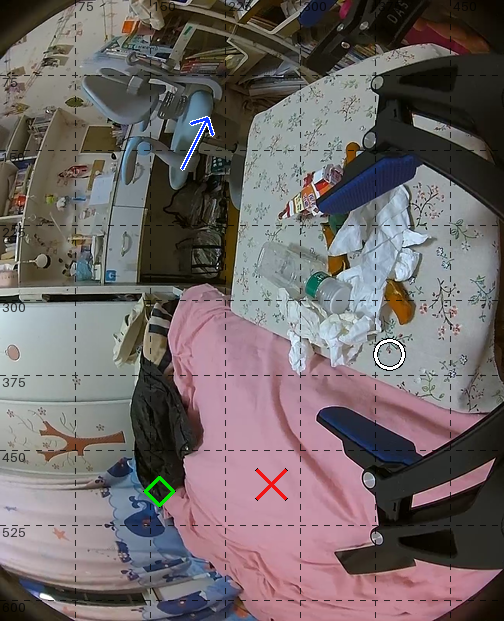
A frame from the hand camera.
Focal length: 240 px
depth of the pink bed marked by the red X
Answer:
It's about 12.1 inches away.
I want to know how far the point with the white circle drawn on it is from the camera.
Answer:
Close to 9.2 inches.
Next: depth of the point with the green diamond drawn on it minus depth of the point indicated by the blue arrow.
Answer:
My estimate is 11.8 inches.
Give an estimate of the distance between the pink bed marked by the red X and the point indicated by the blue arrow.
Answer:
The distance is about 37.2 inches.
